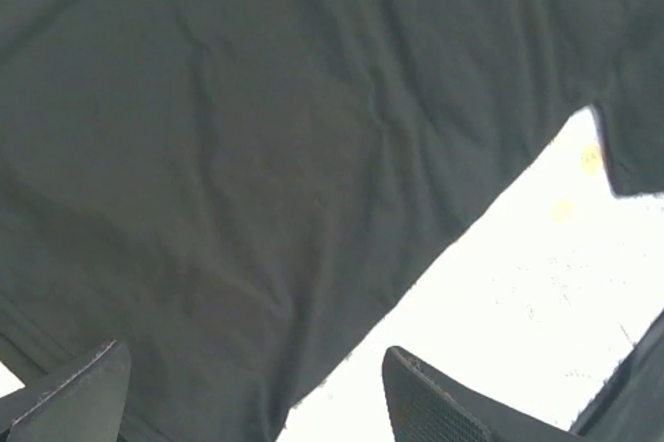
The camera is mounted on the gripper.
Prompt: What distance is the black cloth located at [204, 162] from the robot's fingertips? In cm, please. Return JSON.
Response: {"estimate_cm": 17.6}

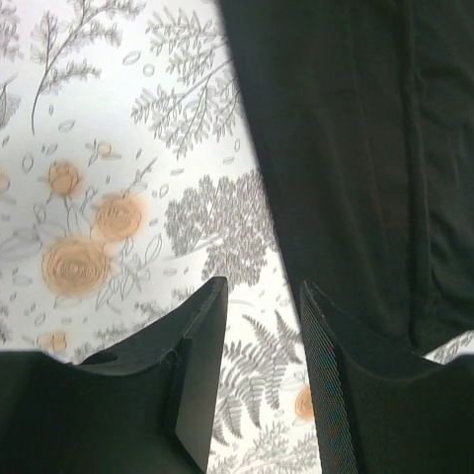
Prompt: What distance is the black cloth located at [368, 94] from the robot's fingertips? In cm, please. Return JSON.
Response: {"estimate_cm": 21.5}

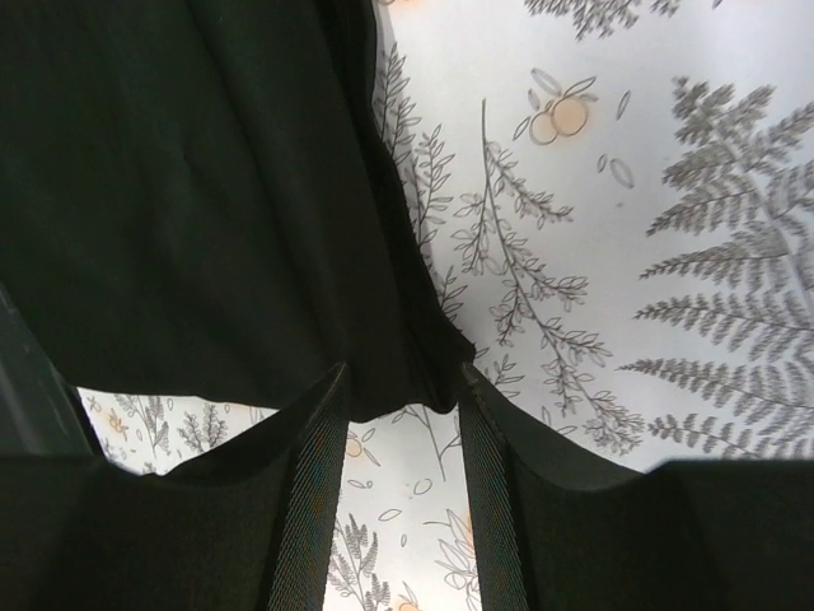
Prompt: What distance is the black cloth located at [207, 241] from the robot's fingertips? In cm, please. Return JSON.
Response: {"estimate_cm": 8.6}

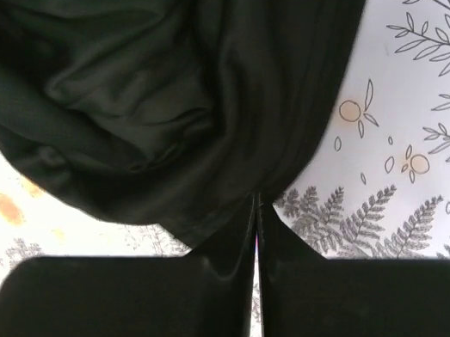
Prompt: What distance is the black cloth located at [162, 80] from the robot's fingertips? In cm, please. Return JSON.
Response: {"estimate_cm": 6.4}

